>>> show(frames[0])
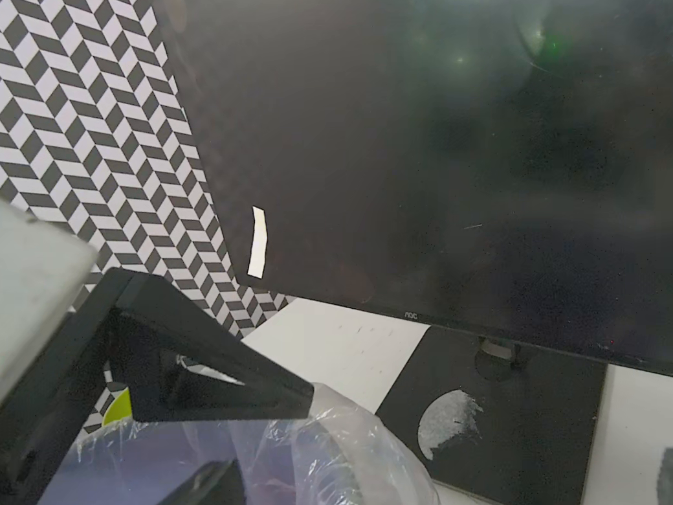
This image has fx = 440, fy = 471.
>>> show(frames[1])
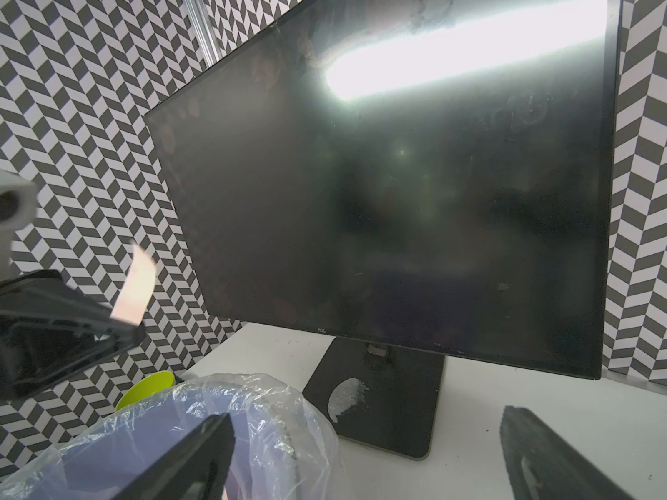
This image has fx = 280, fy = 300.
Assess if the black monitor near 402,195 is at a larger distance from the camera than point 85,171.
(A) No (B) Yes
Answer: A
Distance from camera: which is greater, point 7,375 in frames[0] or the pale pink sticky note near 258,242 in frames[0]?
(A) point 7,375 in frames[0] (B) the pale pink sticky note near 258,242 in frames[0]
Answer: B
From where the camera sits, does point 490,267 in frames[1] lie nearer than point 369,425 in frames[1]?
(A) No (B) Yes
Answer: B
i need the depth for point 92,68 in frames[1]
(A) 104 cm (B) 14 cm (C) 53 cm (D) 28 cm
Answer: C
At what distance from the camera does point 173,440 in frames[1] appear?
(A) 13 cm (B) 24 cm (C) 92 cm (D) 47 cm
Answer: B
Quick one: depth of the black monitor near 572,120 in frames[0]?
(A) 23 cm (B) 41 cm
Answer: A
